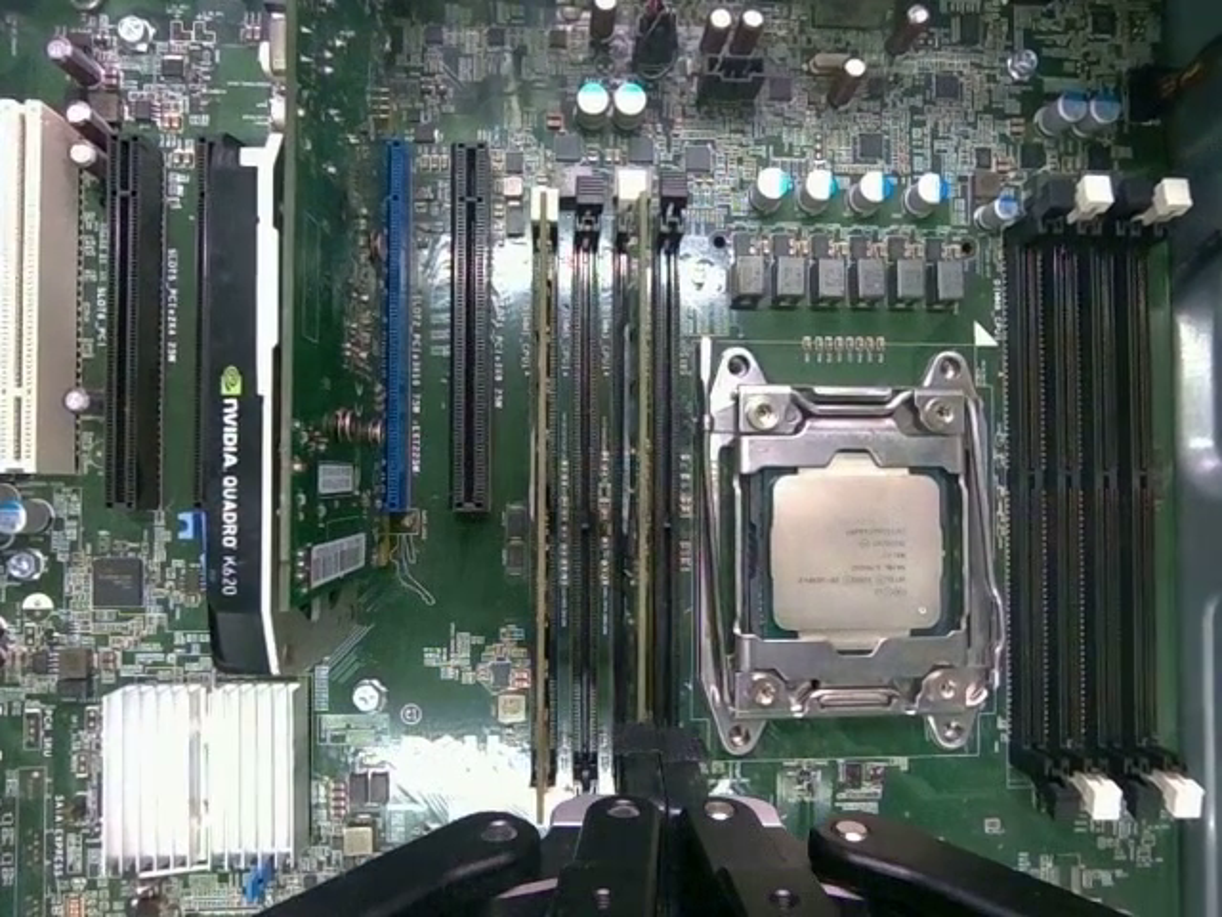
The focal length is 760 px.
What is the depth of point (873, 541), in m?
0.19
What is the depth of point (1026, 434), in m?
0.20
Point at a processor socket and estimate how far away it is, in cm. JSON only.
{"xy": [862, 545], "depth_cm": 18.8}
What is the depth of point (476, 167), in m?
0.18
